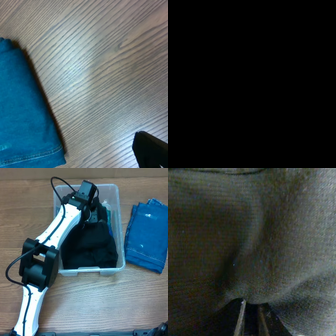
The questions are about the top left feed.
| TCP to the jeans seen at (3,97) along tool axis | 207 millimetres. |
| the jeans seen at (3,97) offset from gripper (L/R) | Left: 127 millimetres. |
